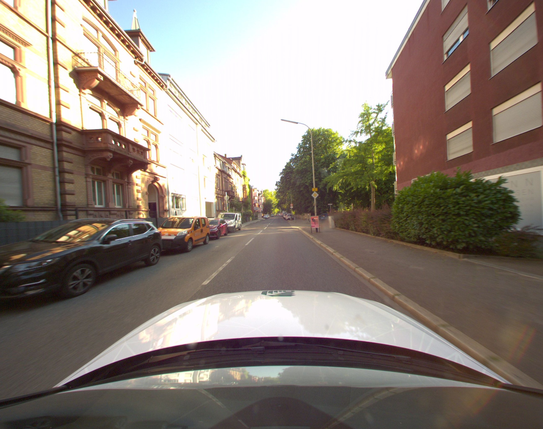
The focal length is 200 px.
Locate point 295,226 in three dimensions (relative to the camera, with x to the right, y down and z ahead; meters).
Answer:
(2.71, 1.70, 26.66)

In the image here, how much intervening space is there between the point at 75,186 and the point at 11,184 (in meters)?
2.06

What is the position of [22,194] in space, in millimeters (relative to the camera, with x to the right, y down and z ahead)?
(-10100, -743, 8121)

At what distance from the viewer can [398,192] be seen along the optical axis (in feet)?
27.0

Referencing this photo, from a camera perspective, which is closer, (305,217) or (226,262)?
(226,262)

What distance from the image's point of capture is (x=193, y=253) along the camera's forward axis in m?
8.93

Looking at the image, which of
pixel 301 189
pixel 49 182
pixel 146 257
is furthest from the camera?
pixel 301 189

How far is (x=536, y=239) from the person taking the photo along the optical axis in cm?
526

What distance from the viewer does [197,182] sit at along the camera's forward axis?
83.5ft

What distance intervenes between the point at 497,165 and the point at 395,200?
15.1ft

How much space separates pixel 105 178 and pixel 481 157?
19231mm

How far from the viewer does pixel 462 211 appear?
18.6ft

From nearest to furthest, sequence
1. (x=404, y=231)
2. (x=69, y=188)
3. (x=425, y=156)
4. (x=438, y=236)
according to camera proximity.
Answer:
1. (x=438, y=236)
2. (x=404, y=231)
3. (x=69, y=188)
4. (x=425, y=156)

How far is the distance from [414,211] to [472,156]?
236 inches

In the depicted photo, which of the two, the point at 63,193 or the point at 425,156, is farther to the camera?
the point at 425,156

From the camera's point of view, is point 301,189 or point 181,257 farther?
point 301,189

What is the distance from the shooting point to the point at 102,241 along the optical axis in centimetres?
504

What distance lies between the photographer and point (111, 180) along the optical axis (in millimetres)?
12031

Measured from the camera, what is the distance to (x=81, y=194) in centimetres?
1008

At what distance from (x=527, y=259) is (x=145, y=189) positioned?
19563 millimetres

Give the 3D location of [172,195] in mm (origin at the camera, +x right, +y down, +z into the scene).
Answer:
(-9844, -1638, 19506)

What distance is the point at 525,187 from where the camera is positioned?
7.43m

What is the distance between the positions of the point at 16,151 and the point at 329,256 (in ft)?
42.1
